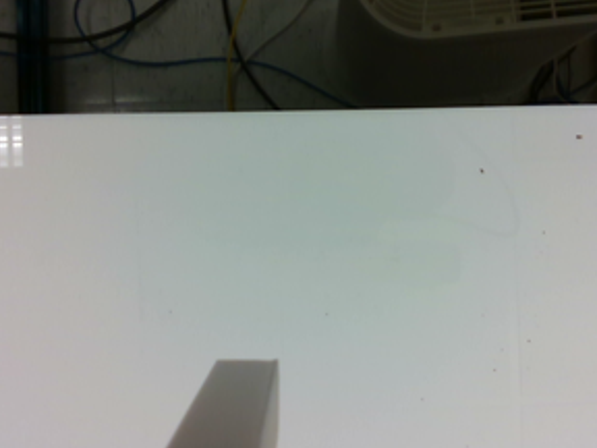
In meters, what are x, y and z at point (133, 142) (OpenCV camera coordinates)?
(-0.074, -0.037, 0.289)

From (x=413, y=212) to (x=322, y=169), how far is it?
0.150ft

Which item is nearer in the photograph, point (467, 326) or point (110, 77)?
point (467, 326)

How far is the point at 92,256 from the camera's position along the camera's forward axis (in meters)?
0.291

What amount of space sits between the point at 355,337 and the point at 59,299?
135 mm

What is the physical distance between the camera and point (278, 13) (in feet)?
3.480

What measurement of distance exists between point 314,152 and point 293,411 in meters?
0.117

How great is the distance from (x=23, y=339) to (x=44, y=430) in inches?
1.66

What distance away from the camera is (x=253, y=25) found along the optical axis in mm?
1066

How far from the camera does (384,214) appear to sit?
287 millimetres

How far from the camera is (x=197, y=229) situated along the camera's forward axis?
289 mm

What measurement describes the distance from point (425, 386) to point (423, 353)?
15 millimetres

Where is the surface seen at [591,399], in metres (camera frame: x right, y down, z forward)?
(0.131, 0.078, 0.286)

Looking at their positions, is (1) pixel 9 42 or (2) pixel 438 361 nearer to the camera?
(2) pixel 438 361

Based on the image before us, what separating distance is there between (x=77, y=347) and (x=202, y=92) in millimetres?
862

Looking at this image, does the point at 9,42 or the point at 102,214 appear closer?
the point at 102,214

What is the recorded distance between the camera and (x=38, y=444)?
0.293 metres

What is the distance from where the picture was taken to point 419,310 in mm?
287

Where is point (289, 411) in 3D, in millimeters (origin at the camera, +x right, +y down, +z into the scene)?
(-4, 85, 289)

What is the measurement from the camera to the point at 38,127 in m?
0.290

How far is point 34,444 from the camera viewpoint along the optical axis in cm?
29.3
